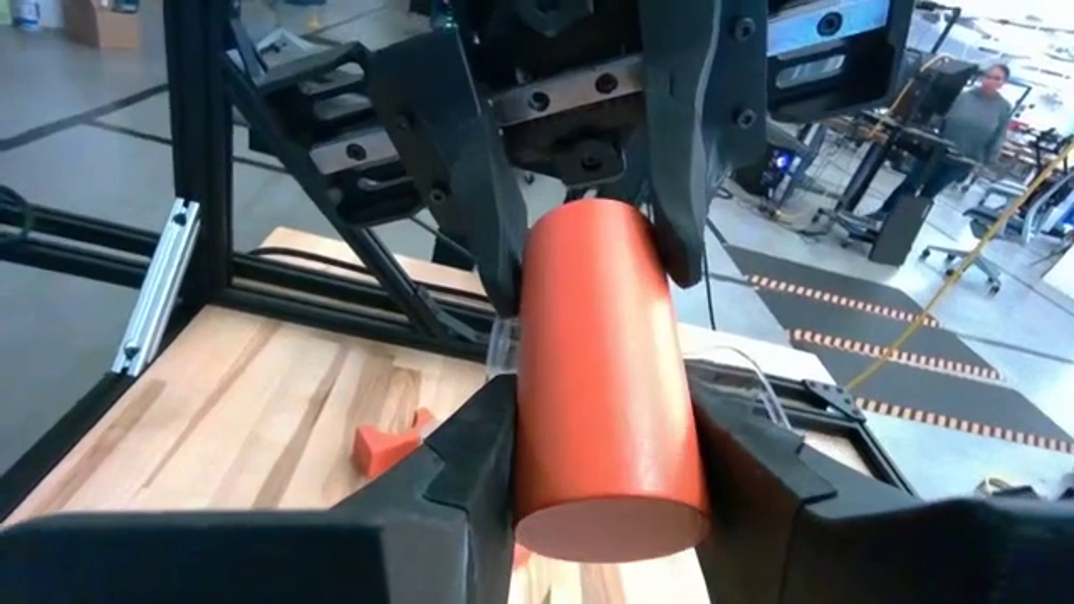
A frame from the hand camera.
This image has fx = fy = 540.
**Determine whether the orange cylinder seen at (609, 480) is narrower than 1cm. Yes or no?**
no

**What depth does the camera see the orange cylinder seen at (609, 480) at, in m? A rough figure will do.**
0.07m

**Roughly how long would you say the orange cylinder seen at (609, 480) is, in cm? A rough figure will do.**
7cm

